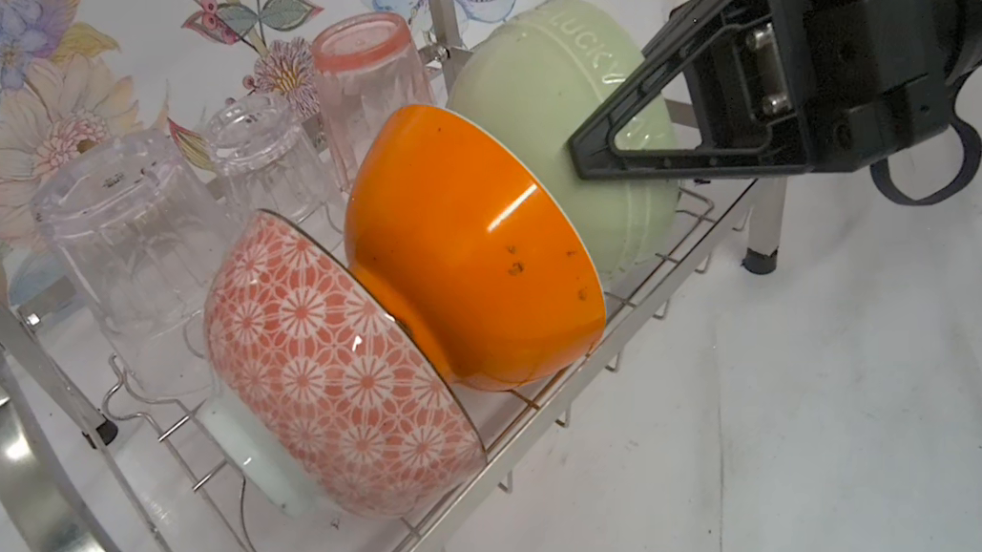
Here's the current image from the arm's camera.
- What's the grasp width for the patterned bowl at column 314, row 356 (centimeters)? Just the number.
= 4.8
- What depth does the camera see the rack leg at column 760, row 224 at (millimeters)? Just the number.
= 336
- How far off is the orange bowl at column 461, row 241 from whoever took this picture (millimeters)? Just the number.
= 208
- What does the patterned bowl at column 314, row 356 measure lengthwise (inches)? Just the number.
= 3.8
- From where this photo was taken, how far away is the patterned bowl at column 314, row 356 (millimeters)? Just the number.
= 183
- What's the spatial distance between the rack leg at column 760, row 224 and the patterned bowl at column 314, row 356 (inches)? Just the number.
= 10.2
